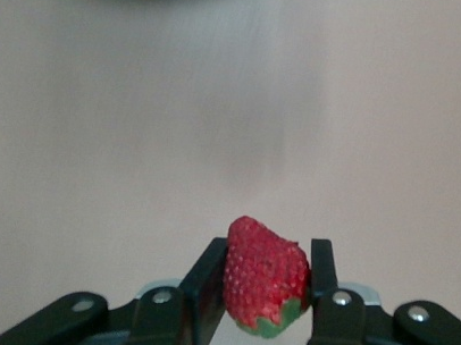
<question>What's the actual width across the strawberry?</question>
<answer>Probably around 2.7 centimetres.</answer>
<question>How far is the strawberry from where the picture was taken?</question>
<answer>It's 12.7 centimetres away.</answer>
